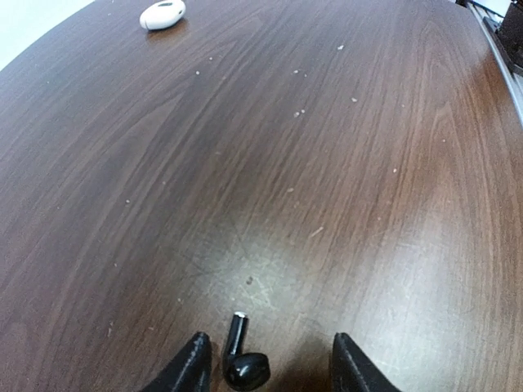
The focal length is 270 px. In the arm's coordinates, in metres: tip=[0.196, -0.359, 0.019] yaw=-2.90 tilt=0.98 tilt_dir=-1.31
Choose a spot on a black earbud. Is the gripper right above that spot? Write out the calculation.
Black earbud: at (246, 371)
Going straight down, the gripper lands at: (272, 347)
Error right in the image ≈ -0.009 m
Error up in the image ≈ -0.010 m
Image right, in the arm's axes = (cos(yaw), sin(yaw)) = (cos(-2.90), sin(-2.90)) = (-0.971, -0.239)
Image up, in the arm's axes = (-sin(yaw), cos(yaw)) = (0.239, -0.971)
Move = error right × image right + error up × image up = -0.009 × (-0.971, -0.239) + (-0.010) × (0.239, -0.971) = (0.006, 0.012) m
New position = tip + move = (0.196, -0.359) + (0.006, 0.012) = (0.202, -0.347) m
Distance to move = √(0.006² + 0.012²) = 0.013 m
Lined up (within 0.02 m)? 0.013 < 0.02, so yes
